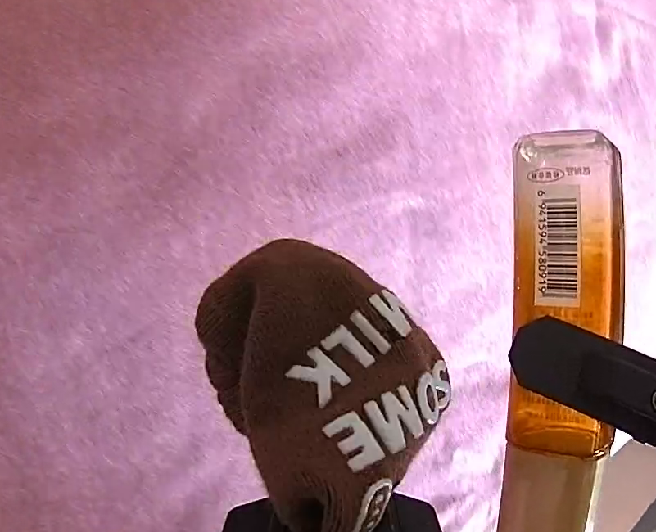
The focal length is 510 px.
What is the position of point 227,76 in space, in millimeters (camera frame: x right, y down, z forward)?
(-39, -76, 187)

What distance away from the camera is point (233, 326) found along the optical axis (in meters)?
0.097

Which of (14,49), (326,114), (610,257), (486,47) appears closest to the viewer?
(610,257)

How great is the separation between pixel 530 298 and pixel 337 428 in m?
0.072

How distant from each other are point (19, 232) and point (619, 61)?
0.389 metres

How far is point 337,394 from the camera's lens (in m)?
0.090

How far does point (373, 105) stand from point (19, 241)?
0.154 metres

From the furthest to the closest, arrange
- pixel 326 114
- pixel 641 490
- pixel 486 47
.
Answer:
pixel 641 490, pixel 486 47, pixel 326 114

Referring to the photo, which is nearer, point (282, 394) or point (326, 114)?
point (282, 394)

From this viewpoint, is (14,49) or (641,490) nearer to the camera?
(14,49)

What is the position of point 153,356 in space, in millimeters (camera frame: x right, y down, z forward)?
(-64, 32, 175)

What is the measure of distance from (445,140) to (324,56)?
71 millimetres

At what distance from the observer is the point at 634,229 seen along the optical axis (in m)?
0.315

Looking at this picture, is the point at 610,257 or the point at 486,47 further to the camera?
the point at 486,47

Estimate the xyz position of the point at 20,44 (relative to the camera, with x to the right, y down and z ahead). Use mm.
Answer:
(-112, -86, 148)

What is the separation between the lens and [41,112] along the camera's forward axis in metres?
0.155

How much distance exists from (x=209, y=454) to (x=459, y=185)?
16.7cm

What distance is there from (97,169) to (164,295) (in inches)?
2.07

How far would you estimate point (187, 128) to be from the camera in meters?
0.181

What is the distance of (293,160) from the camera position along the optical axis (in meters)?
0.201

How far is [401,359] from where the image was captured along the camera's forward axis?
0.097 meters

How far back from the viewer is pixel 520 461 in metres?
0.130

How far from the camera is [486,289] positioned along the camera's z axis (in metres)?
0.248
